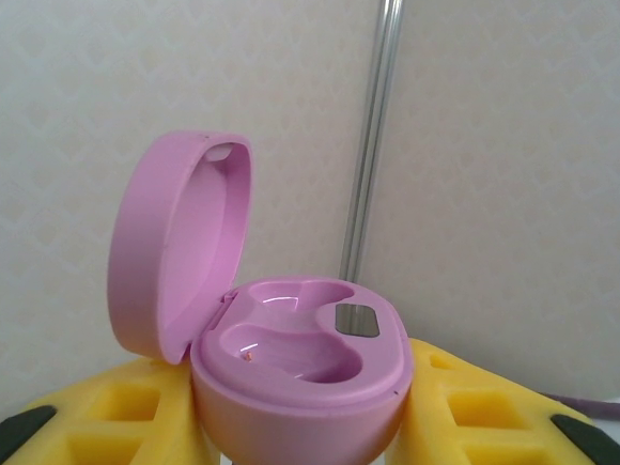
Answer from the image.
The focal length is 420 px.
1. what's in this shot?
An open pinkish-purple earbud-style case with empty slots is held between yellow gripper fingers, in front of a pale patterned wall with a metallic vertical strip.
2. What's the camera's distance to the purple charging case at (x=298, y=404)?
6 centimetres
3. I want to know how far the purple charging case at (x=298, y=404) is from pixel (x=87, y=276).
58 centimetres
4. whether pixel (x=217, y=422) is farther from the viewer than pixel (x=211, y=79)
nope
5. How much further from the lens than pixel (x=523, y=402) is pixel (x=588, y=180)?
61 centimetres
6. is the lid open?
Yes, the lid is flipped open.
